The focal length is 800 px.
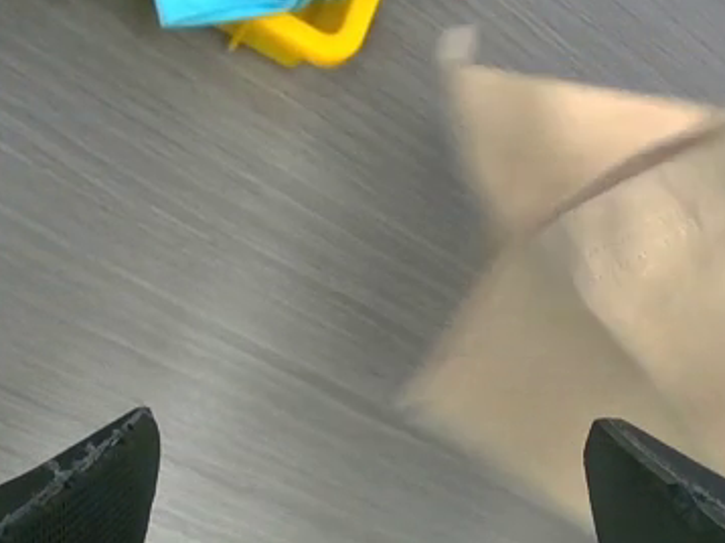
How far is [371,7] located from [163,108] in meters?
0.12

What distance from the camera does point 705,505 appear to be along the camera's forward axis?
0.09 m

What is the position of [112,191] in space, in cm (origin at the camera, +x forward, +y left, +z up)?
(39.7, 12.2, 3.9)

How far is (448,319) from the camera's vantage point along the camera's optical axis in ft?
1.51

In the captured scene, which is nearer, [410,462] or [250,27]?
[250,27]

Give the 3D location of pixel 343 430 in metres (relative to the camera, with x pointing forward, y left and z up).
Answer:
(0.429, 0.010, -0.087)

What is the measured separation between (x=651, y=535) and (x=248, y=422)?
31.8 centimetres

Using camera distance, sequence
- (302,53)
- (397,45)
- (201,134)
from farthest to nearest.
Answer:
(397,45) → (201,134) → (302,53)

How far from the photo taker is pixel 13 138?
382 millimetres

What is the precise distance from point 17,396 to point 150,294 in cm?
7.7

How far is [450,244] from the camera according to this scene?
1.532 feet

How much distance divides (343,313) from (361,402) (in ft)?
0.16

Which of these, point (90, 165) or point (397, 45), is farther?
point (397, 45)

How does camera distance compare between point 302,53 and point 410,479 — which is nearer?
point 302,53

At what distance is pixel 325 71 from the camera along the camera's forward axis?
17.66 inches

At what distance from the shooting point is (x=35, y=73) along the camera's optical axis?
1.277 feet

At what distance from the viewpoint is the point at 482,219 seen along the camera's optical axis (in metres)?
0.48

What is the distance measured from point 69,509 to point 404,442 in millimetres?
350

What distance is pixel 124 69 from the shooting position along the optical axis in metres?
0.41

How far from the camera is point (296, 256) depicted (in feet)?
1.41

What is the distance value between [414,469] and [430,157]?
0.591 ft

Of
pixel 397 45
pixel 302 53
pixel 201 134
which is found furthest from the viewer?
pixel 397 45

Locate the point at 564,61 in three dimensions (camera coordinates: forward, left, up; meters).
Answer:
(0.515, -0.130, 0.134)
